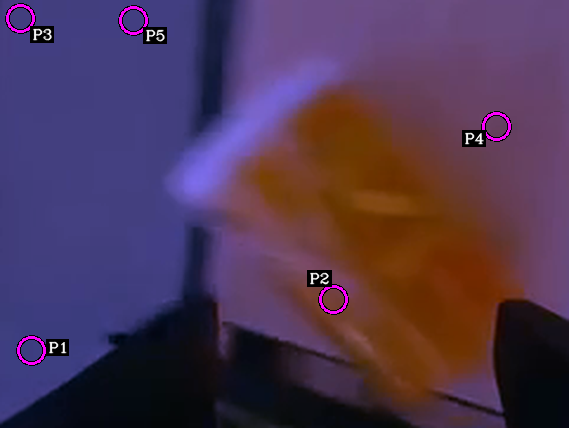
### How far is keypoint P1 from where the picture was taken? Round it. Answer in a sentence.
The camera depth at keypoint P1 is 157 cm.

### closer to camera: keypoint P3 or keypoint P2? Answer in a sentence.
For keypoint P3 versus keypoint P2, closer to the camera is keypoint P2.

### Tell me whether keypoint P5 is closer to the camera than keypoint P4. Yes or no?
no

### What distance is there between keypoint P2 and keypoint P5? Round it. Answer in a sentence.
The vector from keypoint P2 to keypoint P5 has a length of 121 cm.

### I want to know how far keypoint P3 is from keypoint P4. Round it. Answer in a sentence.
In the real scene, keypoint P3 and keypoint P4 are separated by 138 cm, point to point.

